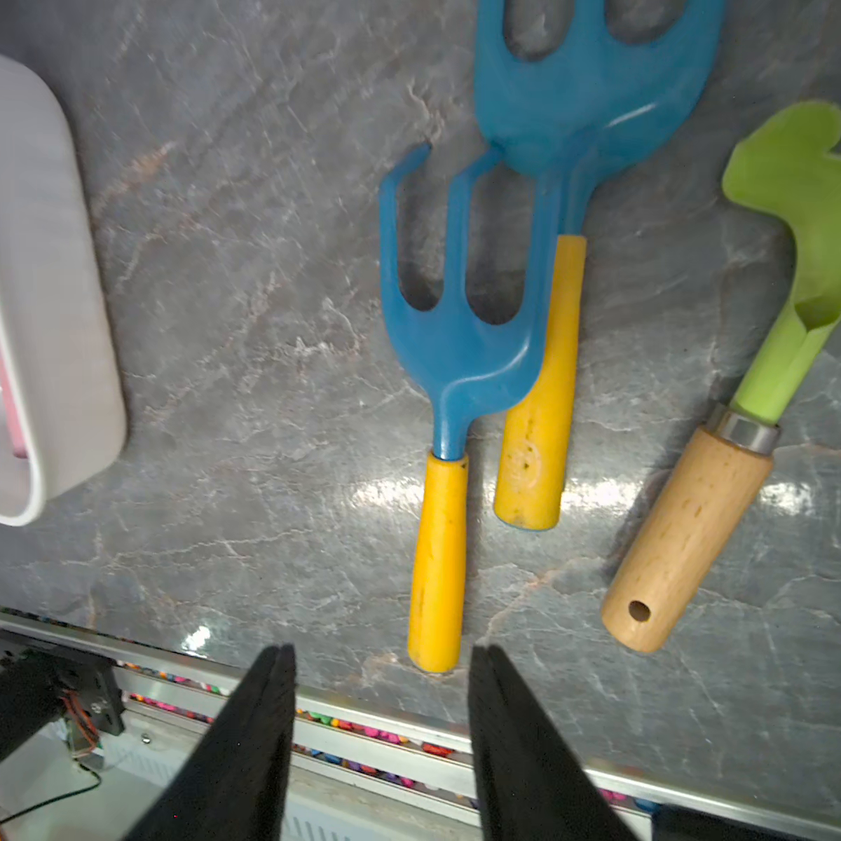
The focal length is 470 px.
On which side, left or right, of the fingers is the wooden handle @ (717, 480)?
Right
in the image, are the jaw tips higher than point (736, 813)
Yes
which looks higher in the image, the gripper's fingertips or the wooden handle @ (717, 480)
The wooden handle @ (717, 480)
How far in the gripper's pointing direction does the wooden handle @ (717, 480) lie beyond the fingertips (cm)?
Roughly 6.5cm
